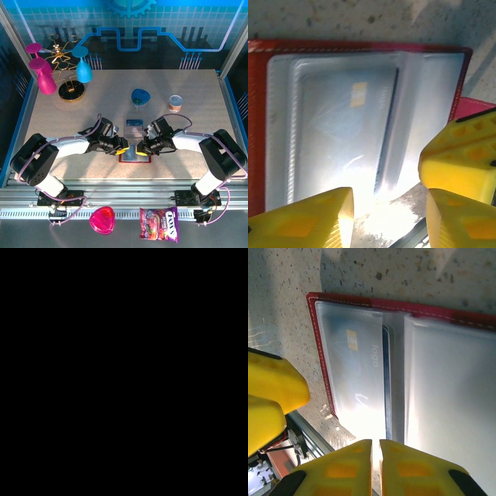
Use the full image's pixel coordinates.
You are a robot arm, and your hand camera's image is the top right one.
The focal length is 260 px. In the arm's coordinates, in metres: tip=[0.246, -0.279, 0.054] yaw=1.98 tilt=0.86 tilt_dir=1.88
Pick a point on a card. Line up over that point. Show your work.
Card: pixel (343, 127)
Where the gripper would land: (332, 159)
Error right in the picture ~ 0.008 m
Error up in the picture ~ 0.013 m
Picture right, in the arm's axes = (cos(yaw), sin(yaw)) = (cos(1.98), sin(1.98)) = (-0.398, 0.917)
Picture up, in the arm's axes = (-sin(yaw), cos(yaw)) = (-0.917, -0.398)
Move = error right * picture right + error up * picture up = 0.008 * (-0.398, 0.917) + 0.013 * (-0.917, -0.398) = (-0.015, 0.002) m
New position = tip + move = (0.246, -0.279) + (-0.015, 0.002) = (0.231, -0.277) m
Length of the move = sqrt((-0.015)**2 + 0.002**2) = 0.015 m
Lined up already (within 0.02 m)? 0.015 < 0.02, so yes
